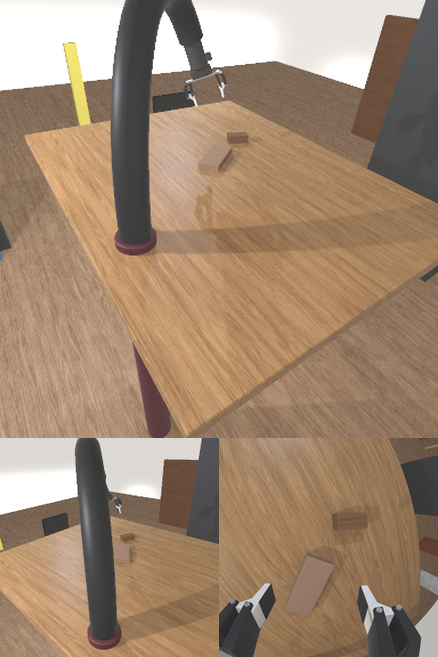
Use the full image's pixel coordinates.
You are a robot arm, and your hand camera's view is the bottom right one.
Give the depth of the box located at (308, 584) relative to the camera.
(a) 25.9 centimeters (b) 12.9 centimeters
a
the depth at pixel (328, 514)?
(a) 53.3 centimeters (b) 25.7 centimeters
b
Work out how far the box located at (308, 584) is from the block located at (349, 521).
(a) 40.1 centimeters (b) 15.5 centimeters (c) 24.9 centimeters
b
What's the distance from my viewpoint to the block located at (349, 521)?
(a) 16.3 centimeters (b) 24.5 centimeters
b
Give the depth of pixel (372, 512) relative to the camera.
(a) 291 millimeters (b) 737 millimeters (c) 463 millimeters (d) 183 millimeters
a
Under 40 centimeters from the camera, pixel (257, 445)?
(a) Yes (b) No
a
